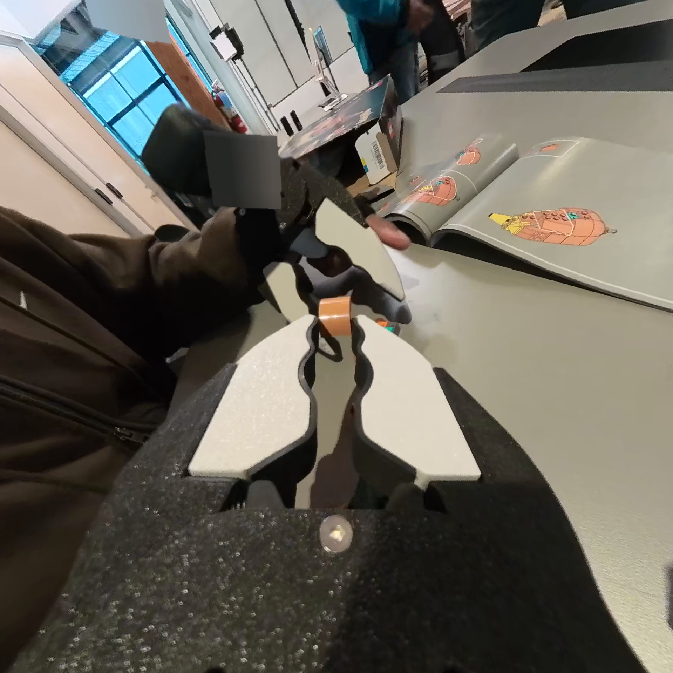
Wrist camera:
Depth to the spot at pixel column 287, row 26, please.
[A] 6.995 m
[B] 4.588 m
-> B
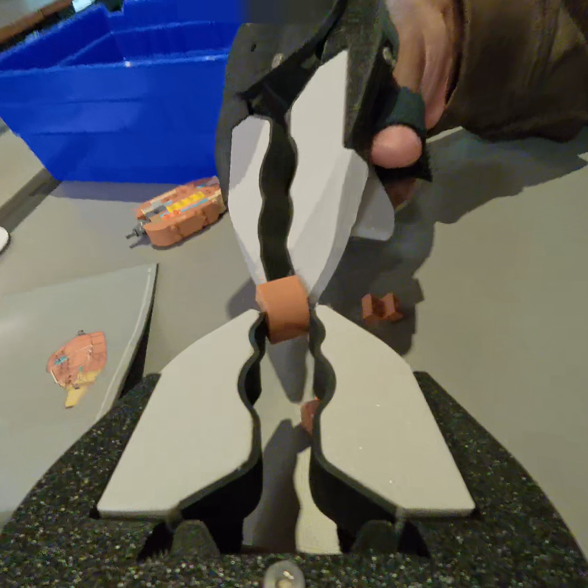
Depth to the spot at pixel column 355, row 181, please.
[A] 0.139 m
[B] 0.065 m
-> A
